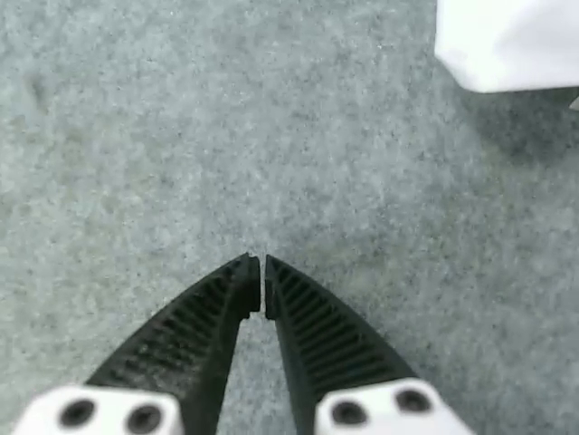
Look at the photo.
How far into the scene is the spot at pixel column 152, row 87, counting from the camera in centimeters?
Answer: 15
Find the depth of the spot at pixel column 306, row 15. I need it in centimeters.
Answer: 16
Check: the spot at pixel column 242, row 109 nearer than 10 centimetres to camera? True or false?
Answer: false
Measure the spot at pixel column 152, row 87 to the spot at pixel column 116, row 160, straight line. I need it in centimeters.
Answer: 3
What distance separates the spot at pixel column 567, row 344 from the camera in centimeters?
Answer: 14
How far is the spot at pixel column 121, row 122 from where the picture was taken in centimeters?
Answer: 15
Camera distance of the spot at pixel column 421, row 41 in centimeters?
Answer: 15
